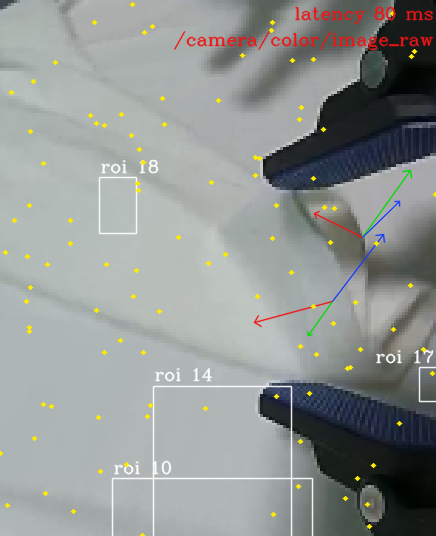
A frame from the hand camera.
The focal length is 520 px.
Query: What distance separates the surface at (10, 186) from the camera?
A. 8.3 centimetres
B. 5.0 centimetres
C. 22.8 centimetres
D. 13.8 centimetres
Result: C. 22.8 centimetres
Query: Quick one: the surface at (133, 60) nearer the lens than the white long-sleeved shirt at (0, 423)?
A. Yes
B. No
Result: B. No
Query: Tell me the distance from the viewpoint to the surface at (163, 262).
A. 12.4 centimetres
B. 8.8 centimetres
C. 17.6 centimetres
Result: C. 17.6 centimetres
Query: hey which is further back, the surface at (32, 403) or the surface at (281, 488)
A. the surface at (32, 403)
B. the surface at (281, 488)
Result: A. the surface at (32, 403)
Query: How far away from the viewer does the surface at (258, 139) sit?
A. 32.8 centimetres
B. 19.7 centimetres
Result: B. 19.7 centimetres
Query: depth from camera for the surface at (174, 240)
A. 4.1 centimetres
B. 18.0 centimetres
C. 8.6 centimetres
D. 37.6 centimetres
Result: B. 18.0 centimetres
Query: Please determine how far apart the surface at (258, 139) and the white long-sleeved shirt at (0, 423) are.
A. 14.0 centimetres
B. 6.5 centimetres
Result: A. 14.0 centimetres
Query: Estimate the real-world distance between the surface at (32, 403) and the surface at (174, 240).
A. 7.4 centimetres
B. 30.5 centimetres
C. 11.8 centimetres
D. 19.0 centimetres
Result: A. 7.4 centimetres
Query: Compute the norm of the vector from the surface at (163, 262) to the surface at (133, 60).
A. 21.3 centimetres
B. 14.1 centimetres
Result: B. 14.1 centimetres
